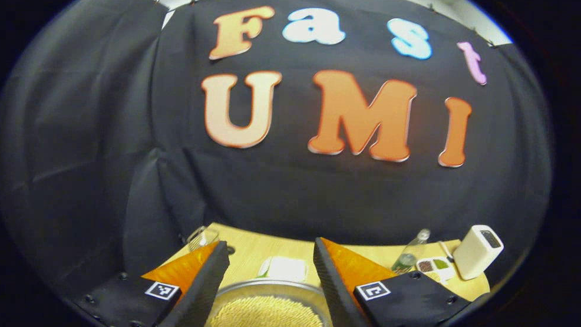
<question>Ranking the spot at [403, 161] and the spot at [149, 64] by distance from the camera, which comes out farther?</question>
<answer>The spot at [149, 64]</answer>
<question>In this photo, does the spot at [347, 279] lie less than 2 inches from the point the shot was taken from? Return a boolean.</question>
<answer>False</answer>
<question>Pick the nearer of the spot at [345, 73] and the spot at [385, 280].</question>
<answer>The spot at [385, 280]</answer>
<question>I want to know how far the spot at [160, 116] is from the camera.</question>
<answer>27.1 inches</answer>
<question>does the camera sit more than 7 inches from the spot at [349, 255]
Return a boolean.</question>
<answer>False</answer>
